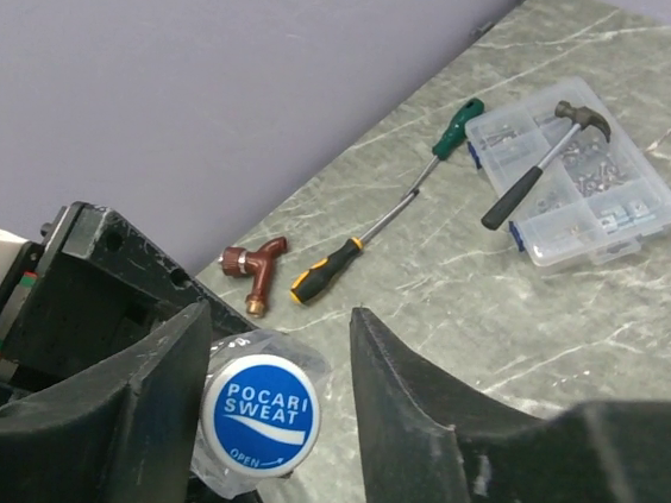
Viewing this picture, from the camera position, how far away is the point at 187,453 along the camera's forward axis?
11.7cm

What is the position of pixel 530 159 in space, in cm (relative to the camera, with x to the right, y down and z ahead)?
(20.4, -9.7, 56.0)

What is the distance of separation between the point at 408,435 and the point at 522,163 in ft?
1.773

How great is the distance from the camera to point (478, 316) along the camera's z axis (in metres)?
0.541

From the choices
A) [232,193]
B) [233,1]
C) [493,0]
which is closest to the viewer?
[233,1]

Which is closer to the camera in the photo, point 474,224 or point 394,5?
point 474,224

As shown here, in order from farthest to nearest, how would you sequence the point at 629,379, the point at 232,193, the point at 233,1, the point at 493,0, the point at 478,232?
1. the point at 493,0
2. the point at 232,193
3. the point at 478,232
4. the point at 233,1
5. the point at 629,379

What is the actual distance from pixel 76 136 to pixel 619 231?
1.783 ft

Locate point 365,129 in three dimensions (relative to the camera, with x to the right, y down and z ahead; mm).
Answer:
(42, -175, 743)

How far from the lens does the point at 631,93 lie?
0.608m

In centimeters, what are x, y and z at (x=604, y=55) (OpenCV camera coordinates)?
(32.5, -23.8, 64.5)

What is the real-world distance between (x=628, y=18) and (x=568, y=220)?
1.069ft

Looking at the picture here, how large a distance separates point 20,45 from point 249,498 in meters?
0.485

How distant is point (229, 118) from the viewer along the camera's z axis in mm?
609

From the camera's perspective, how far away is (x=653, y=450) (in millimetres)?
33

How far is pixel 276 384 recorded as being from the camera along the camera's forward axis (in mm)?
130

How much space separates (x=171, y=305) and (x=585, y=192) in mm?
454

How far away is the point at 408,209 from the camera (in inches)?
24.95

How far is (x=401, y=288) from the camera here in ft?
1.921

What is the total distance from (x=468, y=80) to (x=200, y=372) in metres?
0.661

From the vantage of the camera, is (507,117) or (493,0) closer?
(507,117)

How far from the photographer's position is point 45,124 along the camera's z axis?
0.493 m

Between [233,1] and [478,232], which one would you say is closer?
[233,1]
